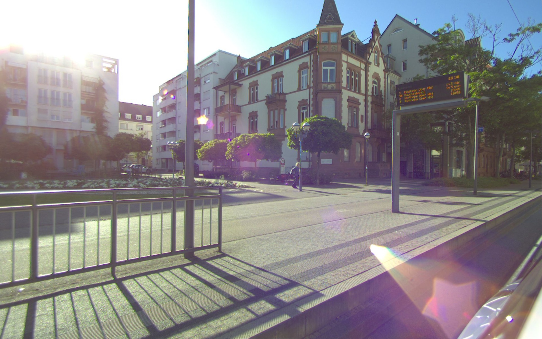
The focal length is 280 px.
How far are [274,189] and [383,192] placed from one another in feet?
19.2

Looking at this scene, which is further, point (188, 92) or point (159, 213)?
point (159, 213)

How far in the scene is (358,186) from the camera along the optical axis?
1914 cm

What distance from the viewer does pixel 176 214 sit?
833cm

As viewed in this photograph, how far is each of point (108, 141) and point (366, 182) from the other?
81.1 ft

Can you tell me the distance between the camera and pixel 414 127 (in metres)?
31.7

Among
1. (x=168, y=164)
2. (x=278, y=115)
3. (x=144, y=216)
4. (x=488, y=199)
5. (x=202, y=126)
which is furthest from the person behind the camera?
(x=168, y=164)

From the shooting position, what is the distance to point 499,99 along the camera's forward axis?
19.7 m

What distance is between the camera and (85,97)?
149ft

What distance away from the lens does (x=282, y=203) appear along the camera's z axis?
1064 centimetres

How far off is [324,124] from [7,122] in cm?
4342

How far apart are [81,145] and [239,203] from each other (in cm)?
3562

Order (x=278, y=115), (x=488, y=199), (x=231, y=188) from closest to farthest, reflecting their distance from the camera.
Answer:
(x=488, y=199) → (x=231, y=188) → (x=278, y=115)

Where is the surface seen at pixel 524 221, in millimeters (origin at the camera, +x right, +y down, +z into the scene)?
(7164, 1469, 7798)

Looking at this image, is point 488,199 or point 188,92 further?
point 488,199

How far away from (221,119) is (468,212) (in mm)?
40602

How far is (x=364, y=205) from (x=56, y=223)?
8.93 meters

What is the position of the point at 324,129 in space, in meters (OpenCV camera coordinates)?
(4.04, -2.50, 19.68)

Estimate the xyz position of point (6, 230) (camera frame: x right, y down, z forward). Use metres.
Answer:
(-5.81, 1.38, 6.23)

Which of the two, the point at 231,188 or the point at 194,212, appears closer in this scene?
the point at 194,212

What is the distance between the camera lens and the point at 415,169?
37.5 meters

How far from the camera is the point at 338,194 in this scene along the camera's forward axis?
47.4 ft

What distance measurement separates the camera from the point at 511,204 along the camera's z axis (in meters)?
8.84
